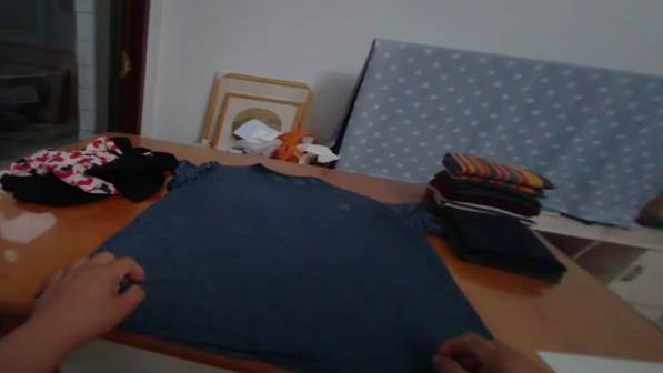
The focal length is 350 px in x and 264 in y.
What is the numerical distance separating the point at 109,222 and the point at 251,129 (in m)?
1.192

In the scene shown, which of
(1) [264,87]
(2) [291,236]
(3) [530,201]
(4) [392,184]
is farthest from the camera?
(1) [264,87]

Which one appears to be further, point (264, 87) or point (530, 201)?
point (264, 87)

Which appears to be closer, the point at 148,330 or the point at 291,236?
the point at 148,330

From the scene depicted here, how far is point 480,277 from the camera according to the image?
2.210ft

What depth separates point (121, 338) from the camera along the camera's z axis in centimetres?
35.5

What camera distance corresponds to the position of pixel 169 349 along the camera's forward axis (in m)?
0.365

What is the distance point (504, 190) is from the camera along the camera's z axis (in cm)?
86.2

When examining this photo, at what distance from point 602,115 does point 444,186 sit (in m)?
1.109

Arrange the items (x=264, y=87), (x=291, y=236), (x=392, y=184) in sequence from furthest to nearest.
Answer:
(x=264, y=87) > (x=392, y=184) > (x=291, y=236)

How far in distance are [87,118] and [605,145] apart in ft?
7.201

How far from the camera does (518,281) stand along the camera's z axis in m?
0.691

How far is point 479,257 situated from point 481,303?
15.5 cm

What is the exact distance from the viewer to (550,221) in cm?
190.0

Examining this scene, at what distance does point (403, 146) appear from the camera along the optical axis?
1661mm

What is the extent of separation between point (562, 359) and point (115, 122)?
1679 mm

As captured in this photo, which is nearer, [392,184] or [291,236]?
[291,236]

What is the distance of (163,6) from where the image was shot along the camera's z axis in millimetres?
1350

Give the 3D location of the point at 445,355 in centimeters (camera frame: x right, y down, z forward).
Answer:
(11.2, 23.6, 43.2)

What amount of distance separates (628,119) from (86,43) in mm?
2186

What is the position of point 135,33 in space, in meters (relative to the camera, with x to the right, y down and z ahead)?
(-0.775, -0.824, 1.248)

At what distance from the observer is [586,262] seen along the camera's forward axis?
191.2 cm

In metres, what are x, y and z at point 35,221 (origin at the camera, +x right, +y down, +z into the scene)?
(-0.494, 0.082, 0.496)
